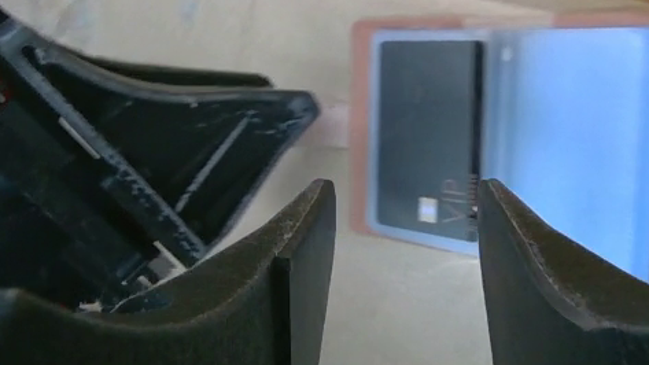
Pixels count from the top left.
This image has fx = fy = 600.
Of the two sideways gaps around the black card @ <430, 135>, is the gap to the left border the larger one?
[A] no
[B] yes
B

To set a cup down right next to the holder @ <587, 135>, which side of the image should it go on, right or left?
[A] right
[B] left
A

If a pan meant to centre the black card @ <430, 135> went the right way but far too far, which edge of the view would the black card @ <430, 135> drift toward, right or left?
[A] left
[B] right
A

